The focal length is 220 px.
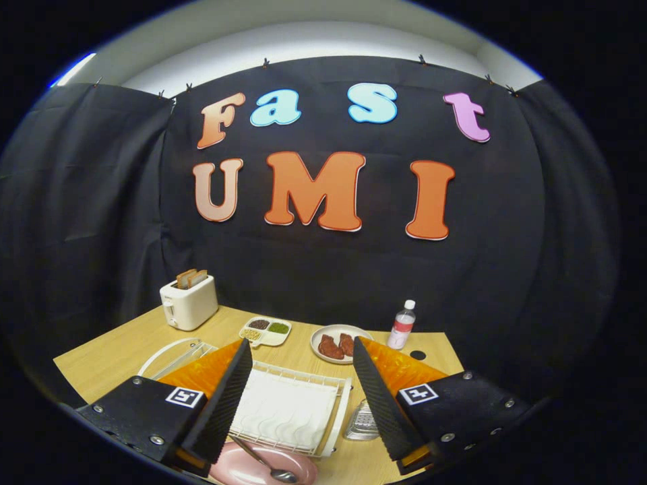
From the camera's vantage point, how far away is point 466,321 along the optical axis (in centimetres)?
65.1

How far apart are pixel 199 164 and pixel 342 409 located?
1.067 m

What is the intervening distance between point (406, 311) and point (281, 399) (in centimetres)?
40.0

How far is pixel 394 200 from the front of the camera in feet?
2.126

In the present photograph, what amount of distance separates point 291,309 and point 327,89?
3.215 feet

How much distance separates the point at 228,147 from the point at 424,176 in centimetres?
74.3

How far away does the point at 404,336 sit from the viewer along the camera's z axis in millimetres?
528

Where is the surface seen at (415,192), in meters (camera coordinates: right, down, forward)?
(0.288, -0.176, 0.630)

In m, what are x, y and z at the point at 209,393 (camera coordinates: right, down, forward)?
(-0.049, 0.078, 0.067)

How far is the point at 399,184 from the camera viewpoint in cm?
63.6

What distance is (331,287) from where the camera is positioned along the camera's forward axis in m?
0.736

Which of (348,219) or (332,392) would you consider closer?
(332,392)

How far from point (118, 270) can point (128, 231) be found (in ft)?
0.695

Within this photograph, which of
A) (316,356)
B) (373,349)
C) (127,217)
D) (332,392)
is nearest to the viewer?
(373,349)

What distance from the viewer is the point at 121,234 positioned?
671 mm

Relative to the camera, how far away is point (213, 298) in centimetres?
67.5

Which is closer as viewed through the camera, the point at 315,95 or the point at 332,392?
the point at 332,392

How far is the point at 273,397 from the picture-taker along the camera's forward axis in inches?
13.80

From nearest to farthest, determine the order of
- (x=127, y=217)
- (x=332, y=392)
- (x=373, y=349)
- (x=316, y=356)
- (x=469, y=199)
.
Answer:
(x=373, y=349)
(x=332, y=392)
(x=316, y=356)
(x=469, y=199)
(x=127, y=217)

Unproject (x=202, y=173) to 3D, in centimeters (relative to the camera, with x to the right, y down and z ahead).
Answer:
(-50.3, -34.5, 79.4)

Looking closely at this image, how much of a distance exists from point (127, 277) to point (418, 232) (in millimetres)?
1206

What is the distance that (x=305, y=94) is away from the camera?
66.2 centimetres
